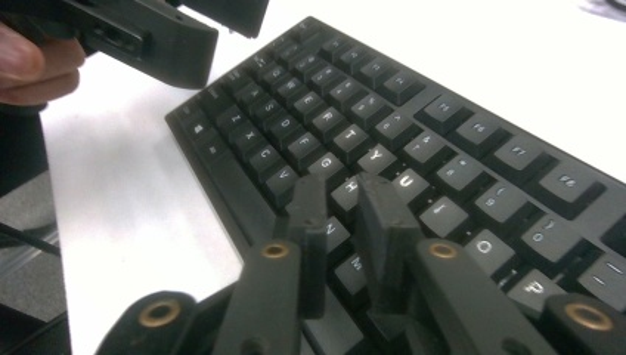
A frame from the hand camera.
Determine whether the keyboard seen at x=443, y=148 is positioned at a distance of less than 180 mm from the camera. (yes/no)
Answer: Yes
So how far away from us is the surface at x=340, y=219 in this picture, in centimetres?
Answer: 13.8 cm
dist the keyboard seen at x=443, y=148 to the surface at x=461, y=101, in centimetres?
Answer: 2.9 cm
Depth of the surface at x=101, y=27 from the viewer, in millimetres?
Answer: 93 mm
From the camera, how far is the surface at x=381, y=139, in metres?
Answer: 0.153 m
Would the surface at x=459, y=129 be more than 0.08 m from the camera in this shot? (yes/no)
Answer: Yes
